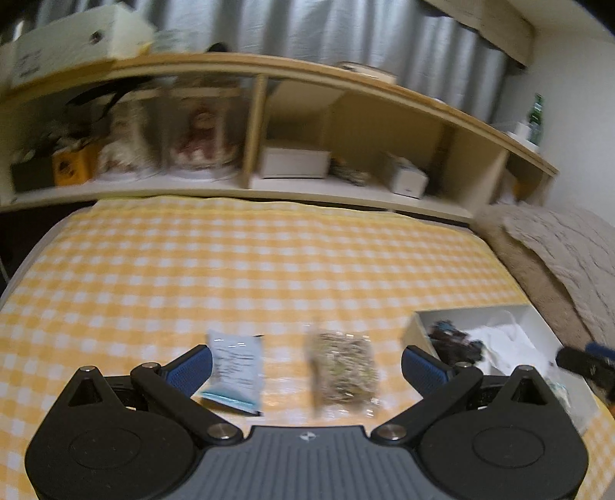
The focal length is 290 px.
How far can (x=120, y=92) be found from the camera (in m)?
0.409

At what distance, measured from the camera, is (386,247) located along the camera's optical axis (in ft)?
1.825

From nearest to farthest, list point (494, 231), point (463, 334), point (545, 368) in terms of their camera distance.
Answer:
point (463, 334), point (545, 368), point (494, 231)

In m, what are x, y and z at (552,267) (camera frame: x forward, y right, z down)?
(0.484, 0.570, -0.029)

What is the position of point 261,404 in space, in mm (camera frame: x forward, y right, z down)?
(278, -47, 129)

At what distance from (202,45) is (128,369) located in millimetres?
834

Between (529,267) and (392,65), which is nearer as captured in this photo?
(529,267)

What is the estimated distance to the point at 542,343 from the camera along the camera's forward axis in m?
0.404

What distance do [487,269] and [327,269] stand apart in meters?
0.420

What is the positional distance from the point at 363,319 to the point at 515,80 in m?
1.303

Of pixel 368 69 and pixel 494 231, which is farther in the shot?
pixel 494 231

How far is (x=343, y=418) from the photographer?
0.940 feet

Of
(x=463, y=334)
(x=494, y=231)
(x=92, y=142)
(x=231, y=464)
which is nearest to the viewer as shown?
(x=231, y=464)

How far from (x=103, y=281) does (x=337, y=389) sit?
1.118 ft

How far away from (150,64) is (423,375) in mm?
608

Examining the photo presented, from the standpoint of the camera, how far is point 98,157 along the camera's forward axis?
1.645ft

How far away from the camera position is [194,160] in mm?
566

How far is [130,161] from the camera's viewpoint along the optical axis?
0.527m

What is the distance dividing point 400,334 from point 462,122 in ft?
1.820

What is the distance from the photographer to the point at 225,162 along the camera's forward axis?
0.596 m

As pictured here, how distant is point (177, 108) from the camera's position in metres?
0.540

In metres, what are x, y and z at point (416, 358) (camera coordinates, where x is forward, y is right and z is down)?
(0.122, 0.050, 0.036)

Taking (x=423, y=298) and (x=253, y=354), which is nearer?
(x=253, y=354)
